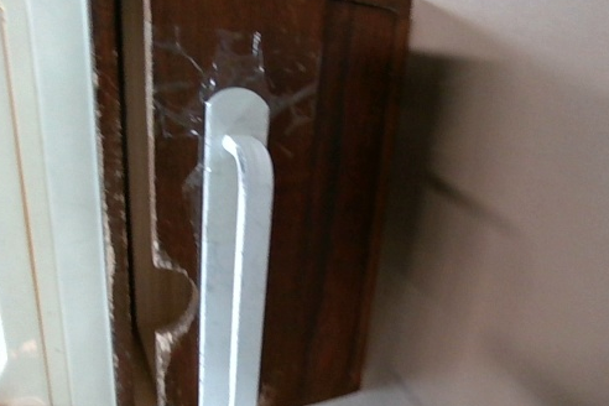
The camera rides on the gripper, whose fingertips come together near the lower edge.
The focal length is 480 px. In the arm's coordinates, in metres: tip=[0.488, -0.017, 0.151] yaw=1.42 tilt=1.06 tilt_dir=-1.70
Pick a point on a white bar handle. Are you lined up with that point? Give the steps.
White bar handle: pixel (235, 272)
Spot straight below the gripper: (597, 312)
Error right in the picture ≈ -0.082 m
Error up in the picture ≈ 0.025 m
Picture right, in the arm's axes = (cos(yaw), sin(yaw)) = (cos(1.42), sin(1.42)) = (0.150, 0.989)
Picture up, in the arm's axes = (-sin(yaw), cos(yaw)) = (-0.989, 0.150)
Move = error right × picture right + error up × picture up = -0.082 × (0.150, 0.989) + 0.025 × (-0.989, 0.150) = (-0.037, -0.077) m
Goal = tip + move = (0.488, -0.017) + (-0.037, -0.077) = (0.451, -0.094) m
Length of the move = √((-0.037)² + (-0.077)²) = 0.085 m
Lined up (within 0.02 m)? 0.085 ≥ 0.02, so no
